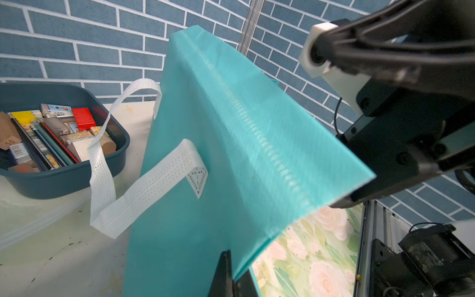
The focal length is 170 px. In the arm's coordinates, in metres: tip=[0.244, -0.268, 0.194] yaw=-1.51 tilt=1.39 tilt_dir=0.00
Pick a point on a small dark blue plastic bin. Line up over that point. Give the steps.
Small dark blue plastic bin: at (45, 185)
Spot straight below the gripper: (232, 253)
Offset right in the image ~ -0.220 m
Offset up in the image ~ 0.115 m
Image right, in the arm's axes = (cos(yaw), sin(yaw)) = (cos(-1.51), sin(-1.51)) = (0.061, -0.998)
Image up, in the arm's axes = (-sin(yaw), cos(yaw)) = (0.998, 0.061)
Move = offset right * image right + offset up * image up = -0.220 * (0.061, -0.998) + 0.115 * (0.998, 0.061) = (0.101, 0.227) m
New position = tip + move = (0.244, -0.268) + (0.101, 0.227) = (0.345, -0.041) m
Distance to move = sqrt(0.101**2 + 0.227**2) = 0.248 m
Already lined up (within 0.02 m)? 0.248 >= 0.02, so no
